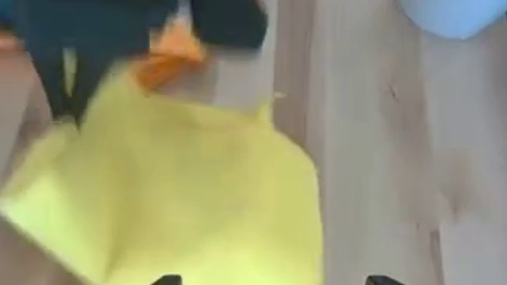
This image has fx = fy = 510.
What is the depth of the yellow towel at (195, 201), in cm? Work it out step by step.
Physical span ≈ 19.1 cm
Opposite edges: (24, 162), (320, 230)
Apparent span = √((320 − 24)² + (230 − 162)²) = 304 px
Depth = focal length × physical span / apparent span = 510 × 19.1 / 304 = 32.0 cm
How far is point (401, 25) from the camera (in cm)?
45.2
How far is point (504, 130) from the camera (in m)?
0.420
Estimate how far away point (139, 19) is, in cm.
18.9
